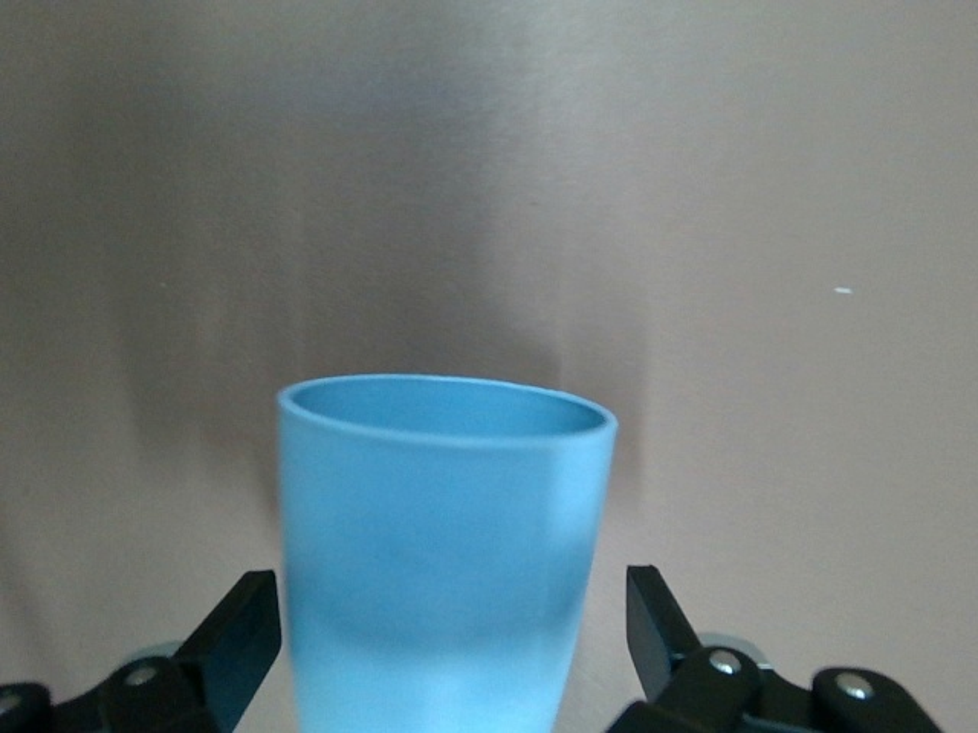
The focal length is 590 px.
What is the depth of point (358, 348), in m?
0.197
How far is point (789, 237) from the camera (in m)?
0.199
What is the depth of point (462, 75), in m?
0.190
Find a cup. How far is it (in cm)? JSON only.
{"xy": [443, 497], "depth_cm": 12.1}
